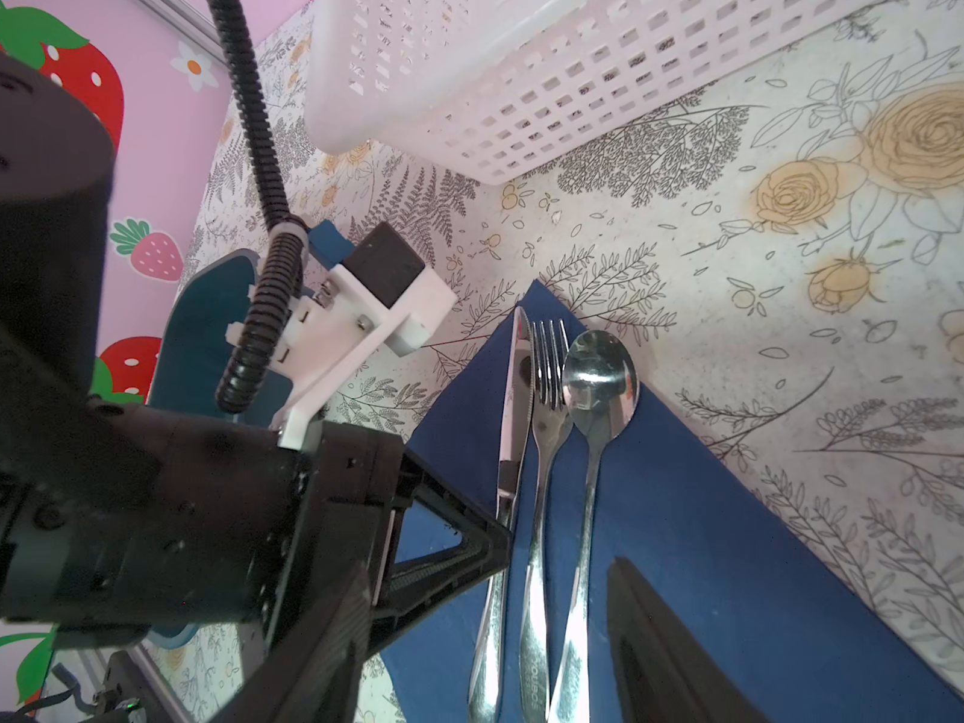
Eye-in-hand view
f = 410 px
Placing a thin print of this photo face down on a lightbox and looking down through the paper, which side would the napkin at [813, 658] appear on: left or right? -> left
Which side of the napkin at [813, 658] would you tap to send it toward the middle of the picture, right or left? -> right
